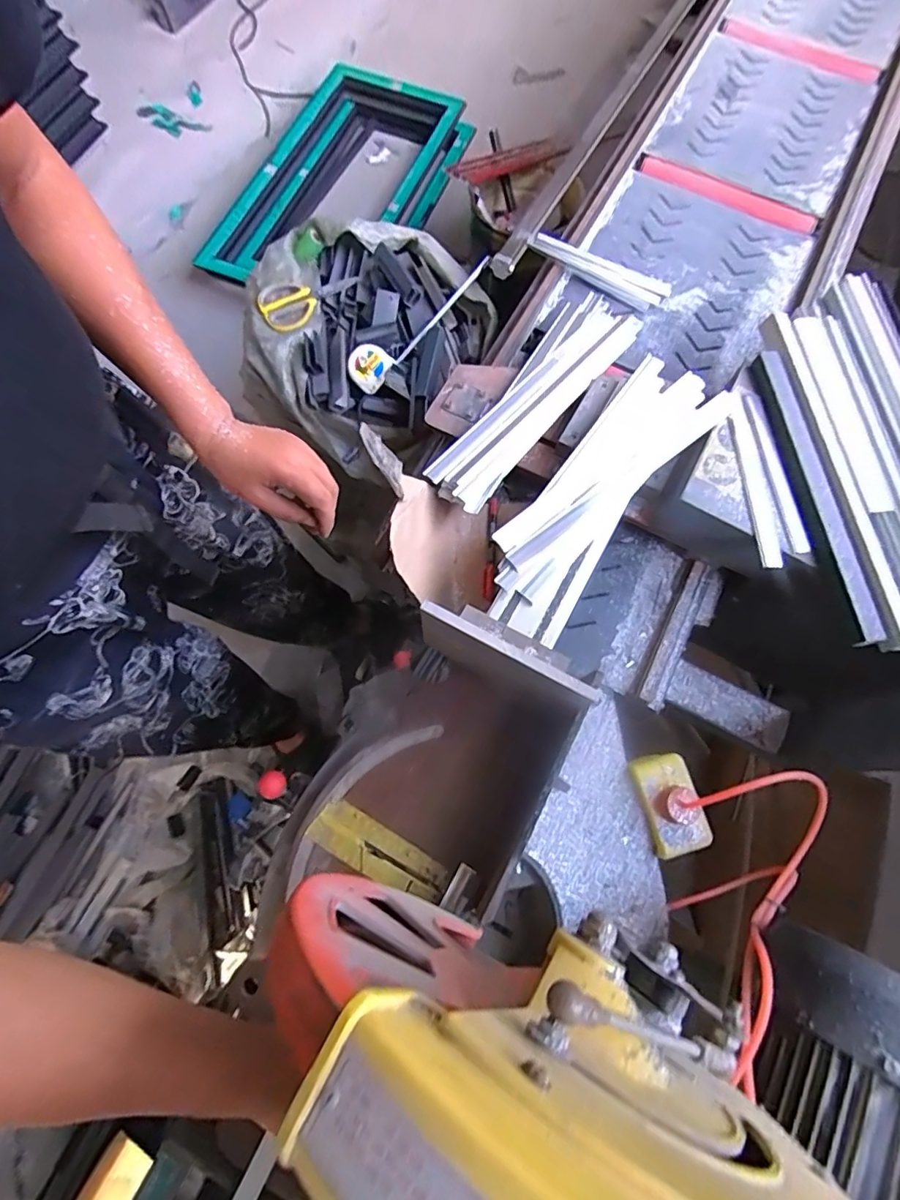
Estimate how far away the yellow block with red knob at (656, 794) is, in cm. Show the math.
Opposite edges: (654, 755), (687, 855)
Real size across the line of sight ≈ 11.4 cm
Size in pixels = √((687 − 654)² + (855 − 755)²) = 105 px
Focal length ≈ 540 px
Depth = focal length × real size ÷ size in pixels = 540 × 11.4 ÷ 105 = 58.6 cm
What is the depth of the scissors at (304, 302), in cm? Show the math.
Opposite edges: (256, 296), (354, 284)
Real size across the line of sight ≈ 16.4 cm
Size in pixels = √((354 − 256)² + (296 − 284)²) = 99 px
Depth = focal length × real size ÷ size in pixels = 540 × 16.4 ÷ 99 = 89.5 cm
